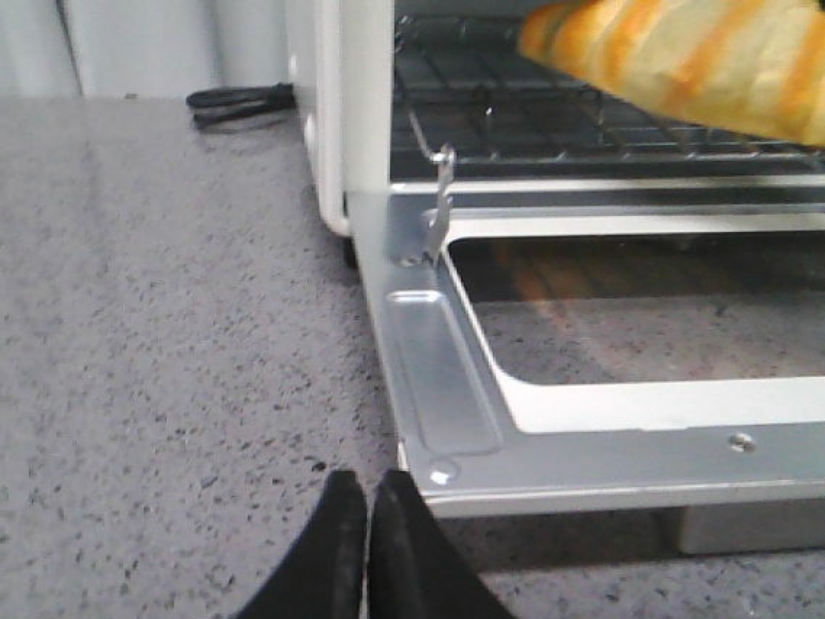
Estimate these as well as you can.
Prompt: What is the two-direction offset between the gripper axis and the bread? Answer in a sentence.
Response: Adjust 126 millimeters right and 67 millimeters up.

Prompt: Is the oven to your left, gripper-wise? (Y/N)
Response: N

Prompt: Robot self-check: advance 60 millimeters in gripper direction; still short of the bread? (Y/N)
Response: Y

